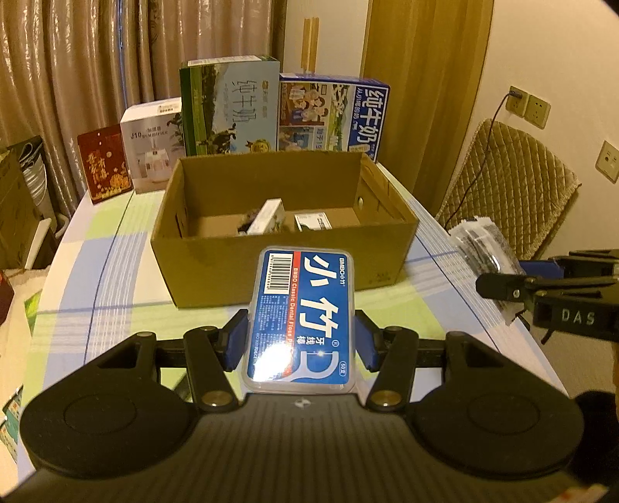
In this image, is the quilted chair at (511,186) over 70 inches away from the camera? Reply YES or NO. NO.
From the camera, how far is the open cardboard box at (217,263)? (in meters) 0.326 meters.
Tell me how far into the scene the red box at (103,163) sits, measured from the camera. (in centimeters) 49.4 centimeters.
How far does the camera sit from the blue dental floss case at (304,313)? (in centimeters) 13.4 centimeters.
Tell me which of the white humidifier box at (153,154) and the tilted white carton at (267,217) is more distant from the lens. The white humidifier box.
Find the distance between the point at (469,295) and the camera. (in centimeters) 42.6 centimeters.
